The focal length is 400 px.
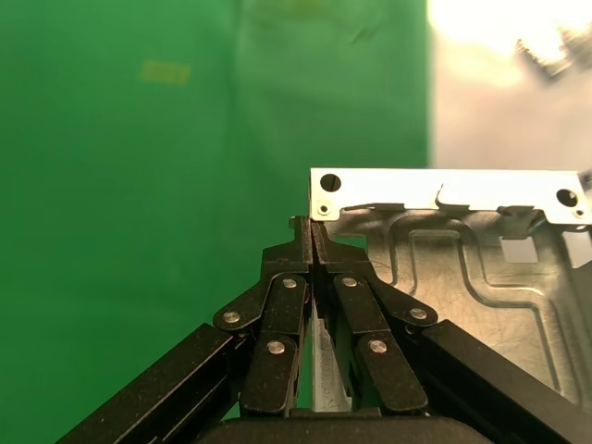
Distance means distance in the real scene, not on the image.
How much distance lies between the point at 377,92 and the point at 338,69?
50 mm

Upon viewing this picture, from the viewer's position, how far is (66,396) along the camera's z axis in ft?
0.97

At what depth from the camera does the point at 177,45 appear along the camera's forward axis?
1.315ft

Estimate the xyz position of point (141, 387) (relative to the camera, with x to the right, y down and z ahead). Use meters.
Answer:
(-0.031, 0.033, 0.078)

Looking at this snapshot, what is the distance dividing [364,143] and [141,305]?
0.27 meters

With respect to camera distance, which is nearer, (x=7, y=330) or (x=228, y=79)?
(x=7, y=330)

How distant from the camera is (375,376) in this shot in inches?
3.13

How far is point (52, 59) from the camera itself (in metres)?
0.37

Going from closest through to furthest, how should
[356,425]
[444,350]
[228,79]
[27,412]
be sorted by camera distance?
[356,425], [444,350], [27,412], [228,79]

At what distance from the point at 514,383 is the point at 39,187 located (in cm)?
36.7

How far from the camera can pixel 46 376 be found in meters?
0.30

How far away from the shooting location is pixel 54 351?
30.2 centimetres

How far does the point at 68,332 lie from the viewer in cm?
30.8

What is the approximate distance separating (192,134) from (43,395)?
0.804ft

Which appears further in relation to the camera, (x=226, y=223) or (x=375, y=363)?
(x=226, y=223)

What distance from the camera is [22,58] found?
1.184ft

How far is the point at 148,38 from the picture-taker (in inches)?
15.59

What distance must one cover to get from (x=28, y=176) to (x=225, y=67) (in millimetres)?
207

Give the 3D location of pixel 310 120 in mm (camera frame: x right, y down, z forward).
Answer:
(14, -104, 415)

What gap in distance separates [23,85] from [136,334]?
24.4 centimetres

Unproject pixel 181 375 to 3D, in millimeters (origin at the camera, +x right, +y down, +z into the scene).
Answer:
(-23, 31, 82)

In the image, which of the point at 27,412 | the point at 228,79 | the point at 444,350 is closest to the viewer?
the point at 444,350

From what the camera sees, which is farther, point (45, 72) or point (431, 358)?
point (45, 72)
